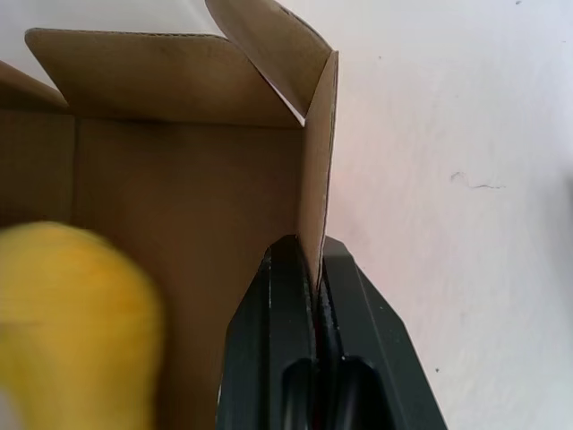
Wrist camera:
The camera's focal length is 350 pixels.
> how far apart the surface at (517,49) and the surface at (241,332)
a: 14.2 centimetres
b: 8.8 centimetres
a: 14.2 centimetres
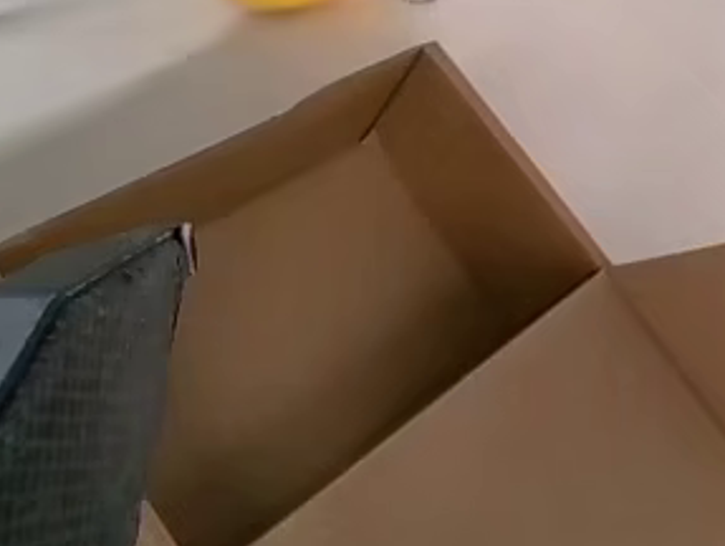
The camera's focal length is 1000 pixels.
> how far apart the surface at (620,408) and the surface at (511,425)
a: 3.4 centimetres
b: 12.2 centimetres
c: 6.5 centimetres
d: 1.8 centimetres
a: 3.4 centimetres
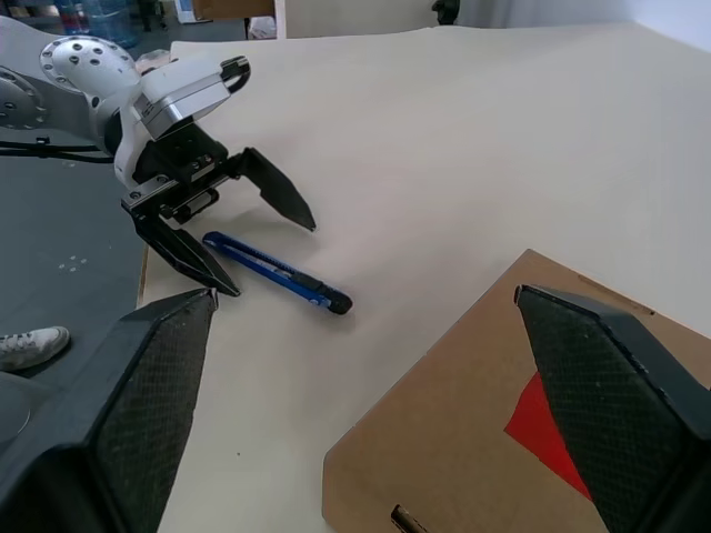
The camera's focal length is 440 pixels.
> how far apart the surface at (150,123) and the surface at (169,440)
a: 10.3 centimetres
b: 20.9 centimetres
b: 20.9 centimetres
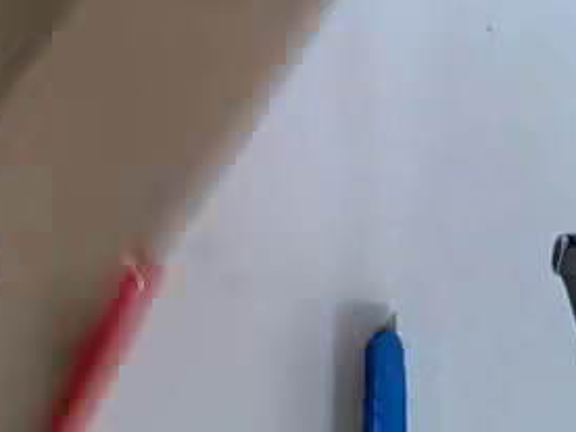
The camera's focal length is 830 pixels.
> how far apart the surface at (82,24) and the surface at (65,53)
Measure in cm.
0.8 centimetres
